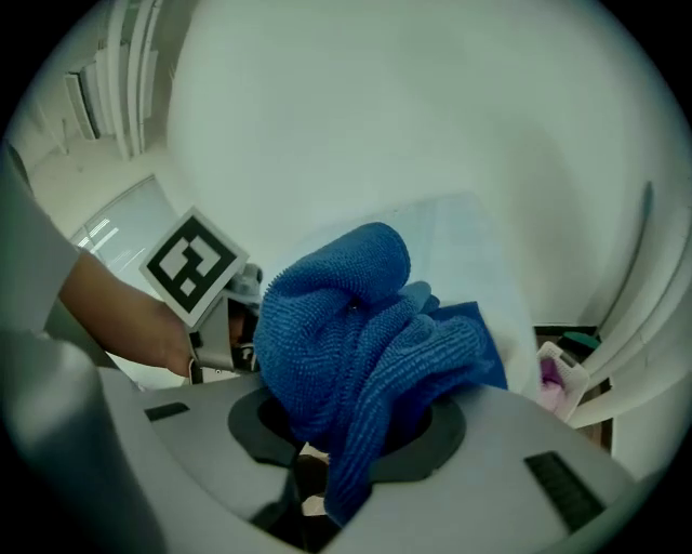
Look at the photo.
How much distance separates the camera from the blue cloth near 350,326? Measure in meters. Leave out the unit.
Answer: 0.072
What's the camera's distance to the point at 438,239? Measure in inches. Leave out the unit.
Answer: 11.6
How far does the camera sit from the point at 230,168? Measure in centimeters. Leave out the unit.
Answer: 81.4
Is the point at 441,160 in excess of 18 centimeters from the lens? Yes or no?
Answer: yes
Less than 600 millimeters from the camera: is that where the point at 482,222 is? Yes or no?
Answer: yes
